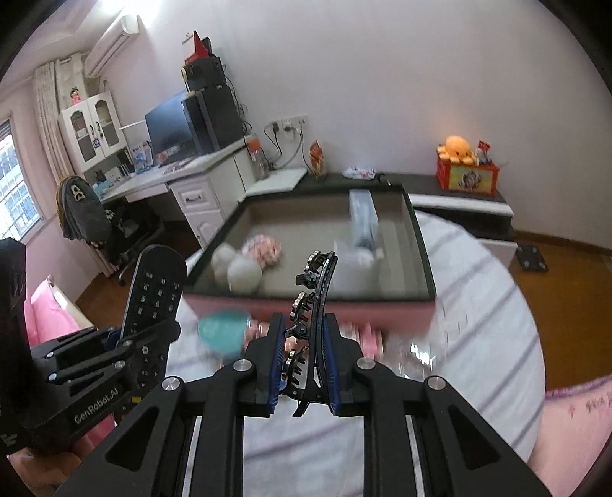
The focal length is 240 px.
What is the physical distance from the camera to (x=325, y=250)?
339 millimetres

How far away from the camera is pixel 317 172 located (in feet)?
4.34

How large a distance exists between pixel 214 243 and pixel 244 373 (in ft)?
0.94

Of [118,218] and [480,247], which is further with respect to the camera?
[118,218]

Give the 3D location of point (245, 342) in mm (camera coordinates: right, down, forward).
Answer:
(-55, 79, 217)

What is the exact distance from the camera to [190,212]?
4.036 feet

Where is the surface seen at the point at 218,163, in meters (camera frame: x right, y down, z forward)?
(-0.432, -0.514, 1.103)

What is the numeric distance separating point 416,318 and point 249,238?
304 mm

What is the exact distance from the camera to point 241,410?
6.6 cm

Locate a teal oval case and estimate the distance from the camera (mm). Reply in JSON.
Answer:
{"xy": [224, 330], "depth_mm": 235}

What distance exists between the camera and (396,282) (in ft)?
0.89

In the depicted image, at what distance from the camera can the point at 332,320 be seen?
11.2cm

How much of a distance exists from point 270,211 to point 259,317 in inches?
9.65

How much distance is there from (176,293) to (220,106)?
1324mm

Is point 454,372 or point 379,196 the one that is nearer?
point 454,372

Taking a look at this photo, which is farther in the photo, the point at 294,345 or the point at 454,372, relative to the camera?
the point at 454,372

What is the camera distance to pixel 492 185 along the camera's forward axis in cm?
88.4

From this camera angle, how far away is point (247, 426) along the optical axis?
0.18 metres
